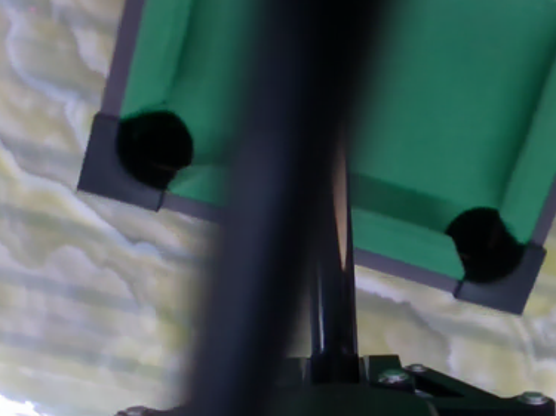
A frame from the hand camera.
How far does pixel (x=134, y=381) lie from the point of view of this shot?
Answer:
427 mm
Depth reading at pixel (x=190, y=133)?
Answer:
332 mm
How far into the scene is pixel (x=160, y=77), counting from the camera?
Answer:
307 mm
